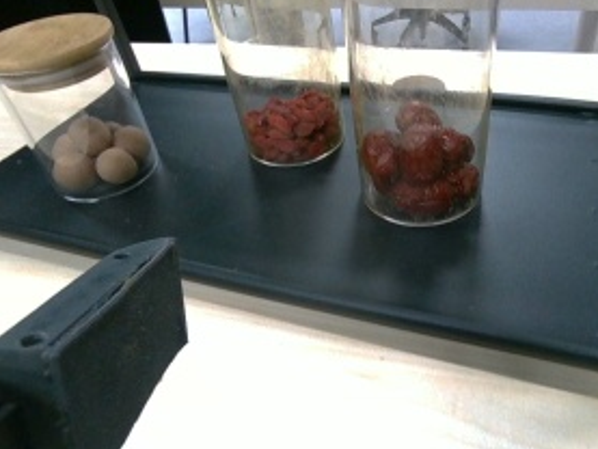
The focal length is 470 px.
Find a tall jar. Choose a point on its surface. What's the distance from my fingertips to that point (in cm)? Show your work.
Where the fingertips would meet: at (388, 251), depth ≈ 11.2 cm
Tall jar: at (419, 7), depth ≈ 17.2 cm
Ahead = object depth - fingertip depth = 17.2 - 11.2 = 6.0 cm
Right of the fingertips ≈ 1.6 cm
Down from the fingertips ≈ -8.6 cm
Distance = √(ahead² + right² + down²) = √(6.0² + 1.6² + (-8.6)²) = 10.6 cm
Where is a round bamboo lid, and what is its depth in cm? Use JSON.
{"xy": [44, 46], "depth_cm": 23.5}
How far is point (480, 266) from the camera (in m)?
0.215
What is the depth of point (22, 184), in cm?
29.9
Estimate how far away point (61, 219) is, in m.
0.270
